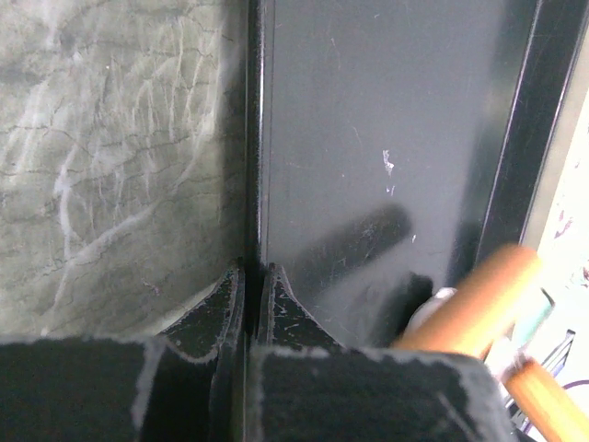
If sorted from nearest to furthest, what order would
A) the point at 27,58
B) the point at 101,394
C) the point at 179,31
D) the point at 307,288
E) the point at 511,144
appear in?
the point at 101,394, the point at 27,58, the point at 179,31, the point at 307,288, the point at 511,144

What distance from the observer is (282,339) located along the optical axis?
78 mm

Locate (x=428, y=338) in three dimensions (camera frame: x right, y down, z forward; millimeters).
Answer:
(66, 58, 200)

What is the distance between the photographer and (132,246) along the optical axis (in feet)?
0.41

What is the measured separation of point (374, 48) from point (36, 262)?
150 mm

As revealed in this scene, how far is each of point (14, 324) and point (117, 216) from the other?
4.2 cm

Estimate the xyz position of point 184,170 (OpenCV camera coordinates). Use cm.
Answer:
(-3.6, -1.6, 13.0)

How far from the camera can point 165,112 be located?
0.392 ft

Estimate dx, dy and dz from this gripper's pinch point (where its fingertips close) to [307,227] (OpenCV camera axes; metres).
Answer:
(0.019, -0.015, 0.027)

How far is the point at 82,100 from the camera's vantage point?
104mm

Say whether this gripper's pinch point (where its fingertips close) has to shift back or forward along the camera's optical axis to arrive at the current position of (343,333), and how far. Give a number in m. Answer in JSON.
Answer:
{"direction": "forward", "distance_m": 0.073}

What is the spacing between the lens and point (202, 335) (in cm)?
7.8

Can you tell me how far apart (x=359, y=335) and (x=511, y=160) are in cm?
16.5

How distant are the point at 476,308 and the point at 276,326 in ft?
0.51

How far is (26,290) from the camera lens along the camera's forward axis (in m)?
0.11

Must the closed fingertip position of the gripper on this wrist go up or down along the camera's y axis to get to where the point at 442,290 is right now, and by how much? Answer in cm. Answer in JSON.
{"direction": "down", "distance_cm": 2.9}

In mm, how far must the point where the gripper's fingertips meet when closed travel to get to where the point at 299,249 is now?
32

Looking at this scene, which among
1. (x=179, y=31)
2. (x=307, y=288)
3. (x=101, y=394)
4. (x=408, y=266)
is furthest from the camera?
(x=408, y=266)

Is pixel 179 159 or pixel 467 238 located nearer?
pixel 179 159

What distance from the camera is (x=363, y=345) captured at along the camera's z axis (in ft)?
0.79

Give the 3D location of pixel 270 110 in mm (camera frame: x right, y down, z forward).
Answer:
(-9, -39, 142)

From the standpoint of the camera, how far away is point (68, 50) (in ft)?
0.32

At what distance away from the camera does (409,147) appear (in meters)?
0.21

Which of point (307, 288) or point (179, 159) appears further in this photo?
point (307, 288)

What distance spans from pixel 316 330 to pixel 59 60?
0.300ft

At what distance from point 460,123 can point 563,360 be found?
27.69 inches

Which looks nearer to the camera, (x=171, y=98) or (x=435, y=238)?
(x=171, y=98)
